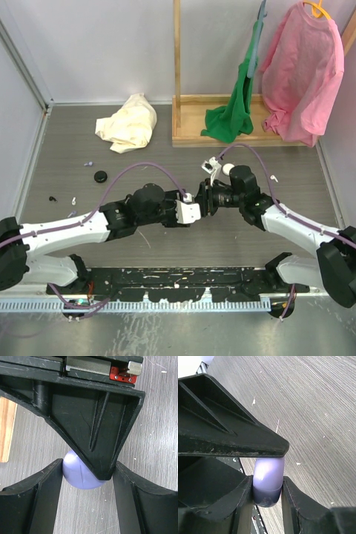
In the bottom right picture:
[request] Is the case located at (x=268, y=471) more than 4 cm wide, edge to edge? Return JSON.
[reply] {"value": false}
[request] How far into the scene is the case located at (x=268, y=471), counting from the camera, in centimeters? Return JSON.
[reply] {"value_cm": 11.3}
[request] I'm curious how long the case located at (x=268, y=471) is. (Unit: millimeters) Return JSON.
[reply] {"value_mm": 35}
